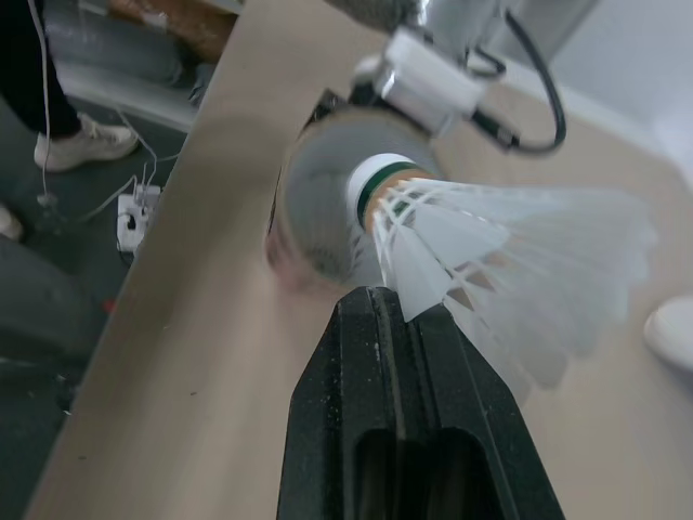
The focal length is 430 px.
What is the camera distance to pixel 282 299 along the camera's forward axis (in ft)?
0.901

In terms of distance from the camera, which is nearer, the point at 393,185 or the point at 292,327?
the point at 393,185

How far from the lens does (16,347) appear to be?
0.381 meters

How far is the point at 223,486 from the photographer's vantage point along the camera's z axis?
20.2 centimetres

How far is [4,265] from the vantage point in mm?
335

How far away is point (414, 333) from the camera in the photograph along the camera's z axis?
71mm

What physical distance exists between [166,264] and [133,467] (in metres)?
0.112

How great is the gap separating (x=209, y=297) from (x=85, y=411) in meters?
0.086

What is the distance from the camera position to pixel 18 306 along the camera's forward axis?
0.354 m

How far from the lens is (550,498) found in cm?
5.3

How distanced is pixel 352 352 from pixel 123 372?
0.190 m

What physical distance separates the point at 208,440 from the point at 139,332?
6.9cm

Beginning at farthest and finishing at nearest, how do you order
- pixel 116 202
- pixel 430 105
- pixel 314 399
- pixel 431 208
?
pixel 116 202, pixel 430 105, pixel 431 208, pixel 314 399

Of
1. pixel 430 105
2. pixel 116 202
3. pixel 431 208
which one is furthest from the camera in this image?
pixel 116 202

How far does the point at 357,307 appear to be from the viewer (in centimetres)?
7.6

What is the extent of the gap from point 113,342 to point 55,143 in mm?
1034

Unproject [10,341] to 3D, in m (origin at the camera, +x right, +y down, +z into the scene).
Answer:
(-0.300, 0.072, 0.369)

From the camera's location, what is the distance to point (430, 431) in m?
0.058

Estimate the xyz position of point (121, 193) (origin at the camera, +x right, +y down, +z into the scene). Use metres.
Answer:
(-0.597, -0.175, 1.101)

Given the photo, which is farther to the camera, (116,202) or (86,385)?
(116,202)

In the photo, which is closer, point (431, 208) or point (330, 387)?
point (330, 387)

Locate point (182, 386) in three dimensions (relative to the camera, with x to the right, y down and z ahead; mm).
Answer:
(-87, 66, 220)

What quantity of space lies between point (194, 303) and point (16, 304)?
215 mm
